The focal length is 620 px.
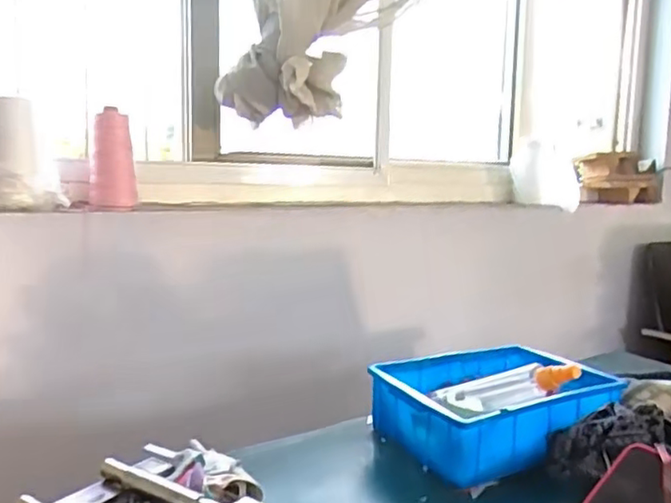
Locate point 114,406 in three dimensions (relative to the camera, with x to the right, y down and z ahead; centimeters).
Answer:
(-35.0, 24.6, 98.9)

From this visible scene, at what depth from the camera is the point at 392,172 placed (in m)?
1.411

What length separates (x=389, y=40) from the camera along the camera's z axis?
4.365ft

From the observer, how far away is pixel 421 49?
1445 millimetres

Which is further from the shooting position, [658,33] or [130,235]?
[658,33]

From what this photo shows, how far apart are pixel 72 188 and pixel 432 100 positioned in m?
0.887

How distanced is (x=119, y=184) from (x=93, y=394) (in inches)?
13.04

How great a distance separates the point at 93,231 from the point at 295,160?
471mm

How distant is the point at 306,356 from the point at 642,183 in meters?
1.173

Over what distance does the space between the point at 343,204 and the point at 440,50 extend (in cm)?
49.0

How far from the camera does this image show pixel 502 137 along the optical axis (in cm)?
178.3

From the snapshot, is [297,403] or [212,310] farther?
[297,403]

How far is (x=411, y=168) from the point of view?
1447mm

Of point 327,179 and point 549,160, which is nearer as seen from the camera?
point 327,179

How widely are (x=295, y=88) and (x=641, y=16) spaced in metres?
1.396

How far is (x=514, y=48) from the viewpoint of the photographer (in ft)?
5.685

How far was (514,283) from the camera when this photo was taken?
154.7cm

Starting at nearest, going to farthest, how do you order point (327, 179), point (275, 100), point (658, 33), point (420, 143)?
point (275, 100), point (327, 179), point (420, 143), point (658, 33)

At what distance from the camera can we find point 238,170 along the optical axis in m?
1.208

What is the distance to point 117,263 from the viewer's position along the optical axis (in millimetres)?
985

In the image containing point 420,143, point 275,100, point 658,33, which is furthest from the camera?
point 658,33

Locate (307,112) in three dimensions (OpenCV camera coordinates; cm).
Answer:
(-4.8, -24.2, 108.6)

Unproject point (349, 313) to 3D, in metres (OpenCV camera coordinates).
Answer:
(0.028, 0.124, 1.247)
